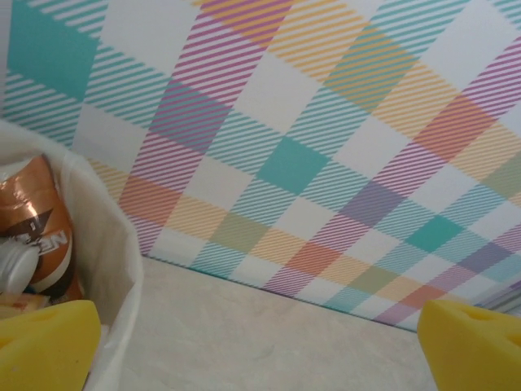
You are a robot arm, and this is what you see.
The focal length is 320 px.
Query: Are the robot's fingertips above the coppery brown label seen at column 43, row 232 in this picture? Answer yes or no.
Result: No.
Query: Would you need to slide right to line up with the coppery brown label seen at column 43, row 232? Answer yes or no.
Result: No.
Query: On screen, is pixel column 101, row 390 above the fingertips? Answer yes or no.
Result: No.
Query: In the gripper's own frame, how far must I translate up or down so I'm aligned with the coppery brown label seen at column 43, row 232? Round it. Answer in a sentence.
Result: Go 6 centimeters down.
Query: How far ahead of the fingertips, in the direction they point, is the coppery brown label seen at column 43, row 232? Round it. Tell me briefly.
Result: 15 centimeters or so.
